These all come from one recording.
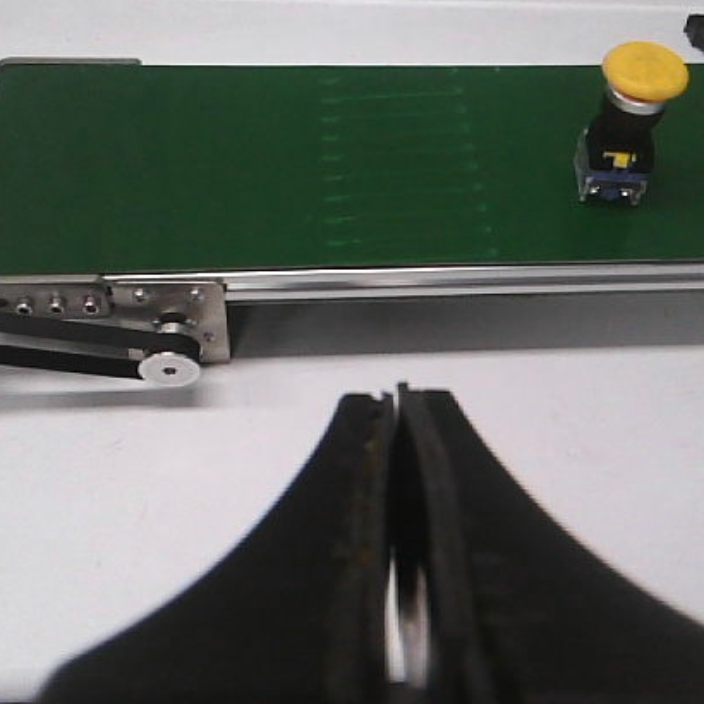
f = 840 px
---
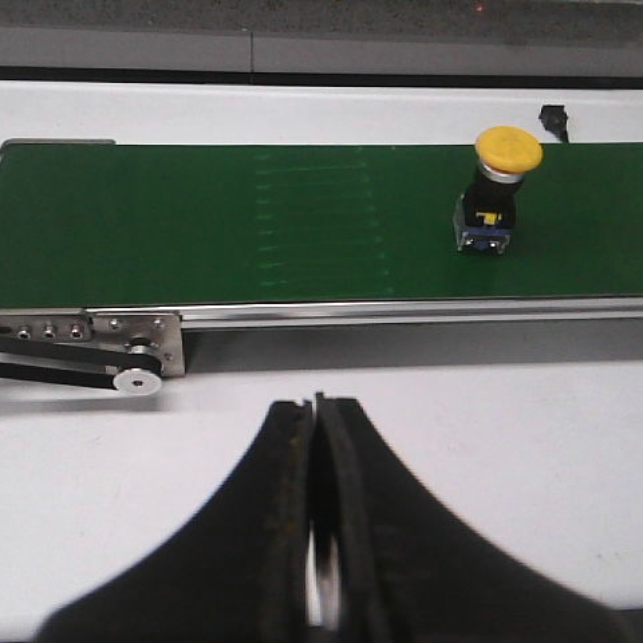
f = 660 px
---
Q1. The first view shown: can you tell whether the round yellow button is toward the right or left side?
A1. Right

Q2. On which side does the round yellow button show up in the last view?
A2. Right

